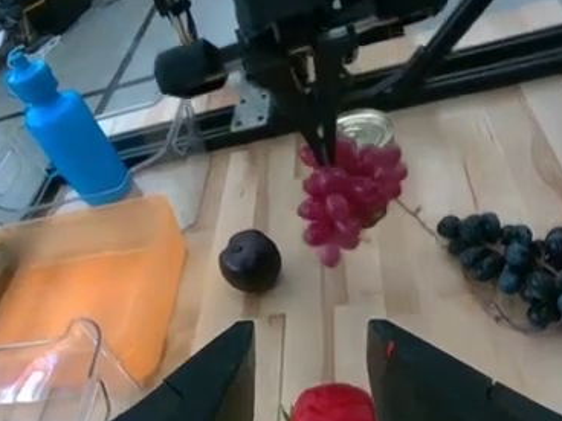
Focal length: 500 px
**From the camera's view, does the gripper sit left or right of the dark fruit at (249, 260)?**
Right.

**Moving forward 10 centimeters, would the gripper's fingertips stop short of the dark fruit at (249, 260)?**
Yes.

